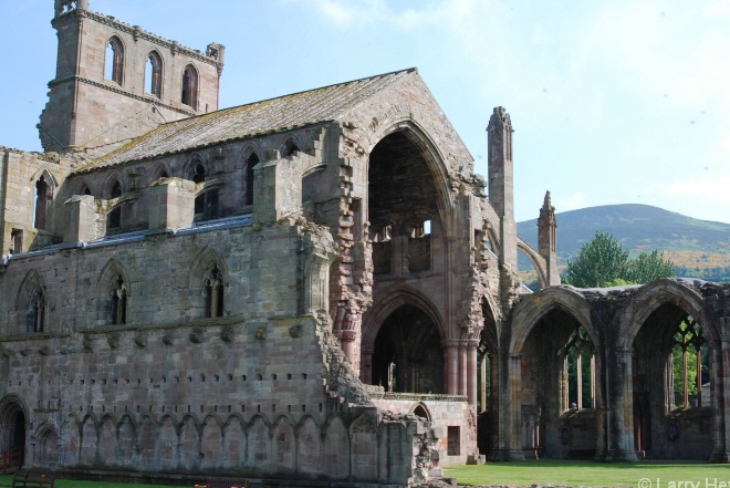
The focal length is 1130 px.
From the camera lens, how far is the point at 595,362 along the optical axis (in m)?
43.4

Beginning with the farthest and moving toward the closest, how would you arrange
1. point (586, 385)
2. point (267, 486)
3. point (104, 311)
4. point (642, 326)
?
point (586, 385)
point (642, 326)
point (104, 311)
point (267, 486)

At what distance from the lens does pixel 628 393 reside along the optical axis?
4097cm

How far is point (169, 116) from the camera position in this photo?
5144 cm

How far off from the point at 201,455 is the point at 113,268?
7.16m

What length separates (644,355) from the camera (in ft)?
147

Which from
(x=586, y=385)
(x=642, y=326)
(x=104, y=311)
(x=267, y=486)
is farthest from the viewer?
(x=586, y=385)

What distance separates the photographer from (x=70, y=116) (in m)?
47.3

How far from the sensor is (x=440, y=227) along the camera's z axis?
42375mm

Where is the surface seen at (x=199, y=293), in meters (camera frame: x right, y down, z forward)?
(-4.94, 1.49, 33.88)

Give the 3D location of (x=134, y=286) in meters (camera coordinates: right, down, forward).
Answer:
(-7.24, 1.32, 35.59)

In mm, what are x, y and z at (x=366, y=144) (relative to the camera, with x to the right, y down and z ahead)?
(55, -3288, 37325)

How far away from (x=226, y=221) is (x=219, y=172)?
13.8ft

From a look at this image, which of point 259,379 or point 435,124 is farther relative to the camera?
point 435,124

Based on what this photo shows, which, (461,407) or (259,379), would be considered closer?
(259,379)

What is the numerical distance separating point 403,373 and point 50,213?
15.6 metres

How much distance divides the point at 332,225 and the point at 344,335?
3482 millimetres

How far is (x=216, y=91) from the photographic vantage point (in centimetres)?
5497

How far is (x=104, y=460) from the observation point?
35.3 m

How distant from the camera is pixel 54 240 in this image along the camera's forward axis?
42.0 meters

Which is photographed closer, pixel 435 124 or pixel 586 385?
pixel 435 124

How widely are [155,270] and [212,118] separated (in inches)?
472

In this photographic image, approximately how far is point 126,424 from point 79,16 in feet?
67.9
